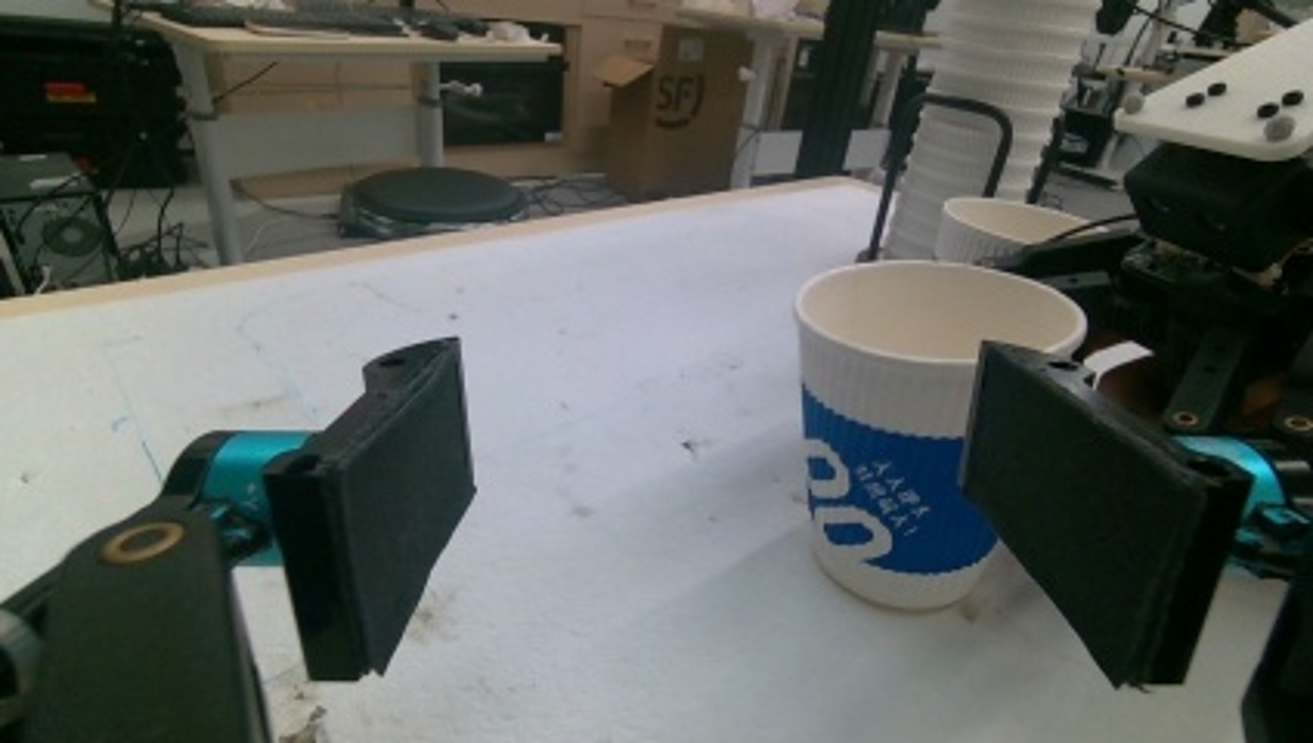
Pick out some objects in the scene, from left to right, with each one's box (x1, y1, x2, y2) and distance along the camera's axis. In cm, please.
- white desk: [0, 180, 1282, 743], 22.5 cm
- white desk: [139, 12, 561, 263], 161.5 cm
- black round stool: [341, 167, 526, 238], 121.6 cm
- brown cardboard box: [595, 25, 752, 201], 269.2 cm
- white desk: [678, 9, 941, 189], 242.2 cm
- blue white paper cup: [796, 260, 1087, 610], 22.1 cm
- stack of white cups: [883, 0, 1099, 260], 37.7 cm

